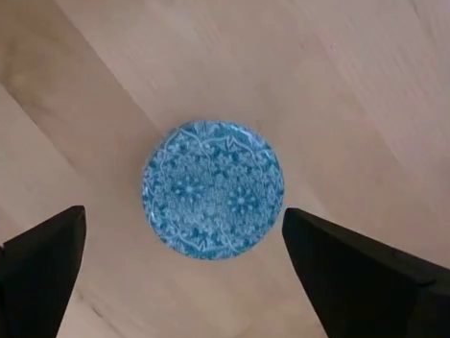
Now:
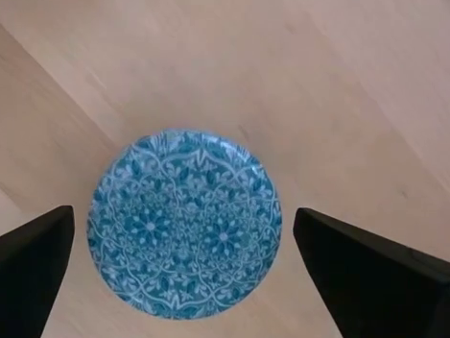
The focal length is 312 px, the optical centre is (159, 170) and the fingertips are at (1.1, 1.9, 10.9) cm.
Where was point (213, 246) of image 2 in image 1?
[233, 207]
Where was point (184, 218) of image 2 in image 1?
[214, 185]
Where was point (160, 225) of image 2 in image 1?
[196, 189]
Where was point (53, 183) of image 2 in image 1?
[107, 155]
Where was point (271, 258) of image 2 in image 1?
[273, 219]
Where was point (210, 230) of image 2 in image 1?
[232, 195]
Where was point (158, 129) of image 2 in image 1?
[191, 118]
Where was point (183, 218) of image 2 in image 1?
[213, 185]
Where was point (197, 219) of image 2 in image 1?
[223, 186]
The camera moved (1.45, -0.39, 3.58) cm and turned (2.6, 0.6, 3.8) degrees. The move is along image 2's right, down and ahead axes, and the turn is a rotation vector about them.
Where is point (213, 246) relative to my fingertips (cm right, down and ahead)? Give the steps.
Same point in image 1: (233, 207)
Lens distortion: small
Corrected for the turn = (233, 207) rotated by (-2.6, -0.6, -3.8) degrees = (233, 216)
Disparity in y = 216 - 246 = -30 px
Pixels from centre = 216 - 170 = 46 px
Depth = (focal length * move down - pixels from centre * move ahead) / disparity = (312 * (-0.39) - 46 * 3.58) / (-30) = (-121.68 - 164.68) / (-30) = -286.36 / (-30) = 9.5 cm
Right of the camera = (x - centre x) * depth / focal length = (213 - 159) * 9.5 / 312 = 1.6 cm
Down from the camera = (y - centre y) * depth / focal length = (246 - 170) * 9.5 / 312 = 2.3 cm
From the fingertips = (right, down, depth) - fingertips = (1.6, 2.3, 9.5) - (1.1, 1.9, 10.9) = (0.5, 0.4, -1.4) cm
If I closed now, would that point be between the fingertips? yes
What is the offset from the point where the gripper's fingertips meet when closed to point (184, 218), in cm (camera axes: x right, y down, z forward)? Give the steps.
Same point in image 1: (214, 185)
Lens distortion: small
Corrected for the turn = (214, 185) rotated by (-2.6, -0.6, -3.8) degrees = (212, 196)
Disparity in x = 212 - 184 = 28 px
Pixels from centre = 212 - 159 = 53 px
Depth = (focal length * move right - pixels from centre * move ahead) / disparity = (312 * 1.45 - 53 * 3.58) / 28 = (452.4 - 189.74) / 28 = 262.66 / 28 = 9.4 cm
Right of the camera = (x - centre x) * depth / focal length = (184 - 159) * 9.4 / 312 = 0.8 cm
Down from the camera = (y - centre y) * depth / focal length = (218 - 170) * 9.4 / 312 = 1.4 cm
From the fingertips = (right, down, depth) - fingertips = (0.8, 1.4, 9.4) - (1.1, 1.9, 10.9) = (-0.3, -0.5, -1.5) cm
If I closed now, would that point be between the fingertips? yes
